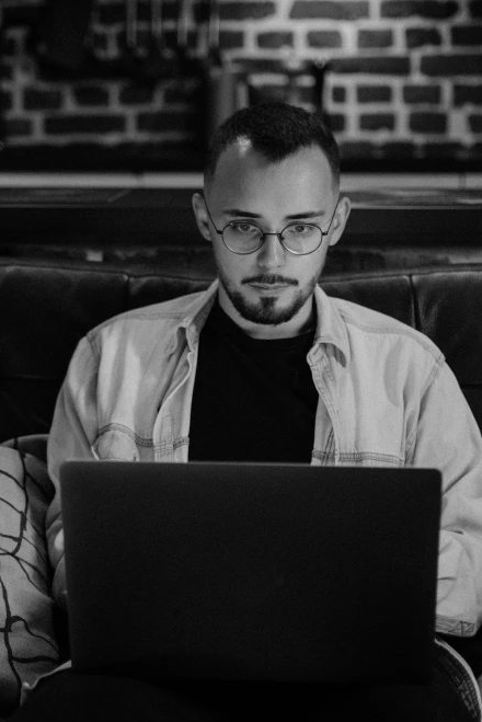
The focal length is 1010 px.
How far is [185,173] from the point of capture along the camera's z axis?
3.33 metres

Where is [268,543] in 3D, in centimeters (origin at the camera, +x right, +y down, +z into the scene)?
(3, 18, 101)

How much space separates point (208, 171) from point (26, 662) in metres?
0.76

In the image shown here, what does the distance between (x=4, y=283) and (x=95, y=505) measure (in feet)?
2.83

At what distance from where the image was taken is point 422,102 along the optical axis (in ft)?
13.0

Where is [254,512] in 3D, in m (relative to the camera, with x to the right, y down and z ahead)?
(0.01, 0.15, 1.00)

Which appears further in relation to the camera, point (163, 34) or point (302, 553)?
point (163, 34)

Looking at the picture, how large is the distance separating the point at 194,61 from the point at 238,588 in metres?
3.22

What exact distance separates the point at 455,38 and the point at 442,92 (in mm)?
206

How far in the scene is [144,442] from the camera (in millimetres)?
1532

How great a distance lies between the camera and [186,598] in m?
1.03

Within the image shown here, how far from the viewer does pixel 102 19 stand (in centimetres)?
393

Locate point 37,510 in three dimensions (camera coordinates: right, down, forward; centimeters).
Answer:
(-32, 23, 158)

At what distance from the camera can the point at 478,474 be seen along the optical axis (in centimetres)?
148

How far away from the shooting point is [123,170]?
336 centimetres

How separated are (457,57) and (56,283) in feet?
8.63

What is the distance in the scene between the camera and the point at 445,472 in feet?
4.85

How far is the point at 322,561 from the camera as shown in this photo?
1014mm

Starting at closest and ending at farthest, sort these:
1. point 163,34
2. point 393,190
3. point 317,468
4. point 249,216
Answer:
point 317,468 < point 249,216 < point 393,190 < point 163,34

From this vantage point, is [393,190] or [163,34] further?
[163,34]

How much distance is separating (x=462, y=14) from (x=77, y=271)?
2.64 meters

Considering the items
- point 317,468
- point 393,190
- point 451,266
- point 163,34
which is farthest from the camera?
point 163,34

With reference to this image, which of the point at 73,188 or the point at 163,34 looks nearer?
the point at 73,188
